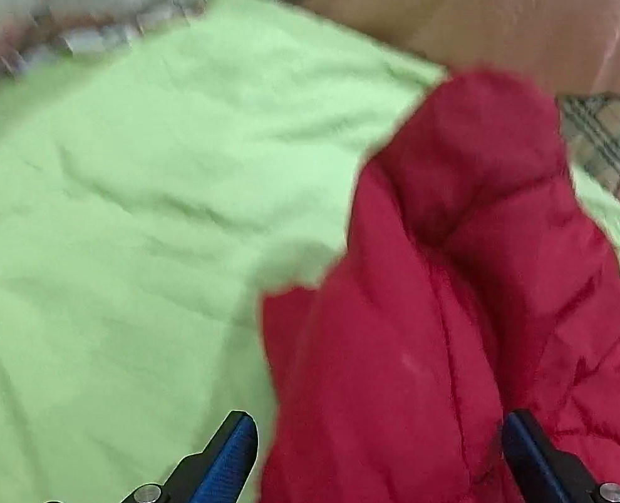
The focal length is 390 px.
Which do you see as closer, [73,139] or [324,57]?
[73,139]

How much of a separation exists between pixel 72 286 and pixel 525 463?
219mm

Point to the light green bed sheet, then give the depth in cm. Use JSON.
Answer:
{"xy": [73, 236], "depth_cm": 20.3}

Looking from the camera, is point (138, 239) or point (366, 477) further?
point (138, 239)

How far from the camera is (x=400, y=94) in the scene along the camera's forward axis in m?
0.353

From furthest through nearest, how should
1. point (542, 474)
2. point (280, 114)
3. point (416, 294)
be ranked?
point (280, 114) → point (416, 294) → point (542, 474)

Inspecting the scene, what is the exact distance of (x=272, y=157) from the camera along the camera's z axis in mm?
284

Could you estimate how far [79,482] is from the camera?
0.131m

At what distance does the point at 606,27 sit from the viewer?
0.896 ft

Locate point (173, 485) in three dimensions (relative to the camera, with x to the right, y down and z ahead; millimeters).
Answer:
(-33, 51, 73)

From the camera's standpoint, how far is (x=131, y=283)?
20.0 cm

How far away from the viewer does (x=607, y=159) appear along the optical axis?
1.256ft

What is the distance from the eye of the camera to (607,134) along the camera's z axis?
360mm

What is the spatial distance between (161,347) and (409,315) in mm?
130

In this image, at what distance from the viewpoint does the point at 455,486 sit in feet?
0.289

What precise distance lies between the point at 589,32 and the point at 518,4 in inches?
3.33

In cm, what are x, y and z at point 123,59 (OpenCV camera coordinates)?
(-17.5, -17.7, 29.3)

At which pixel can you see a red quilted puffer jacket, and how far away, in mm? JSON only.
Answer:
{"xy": [436, 373], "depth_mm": 106}
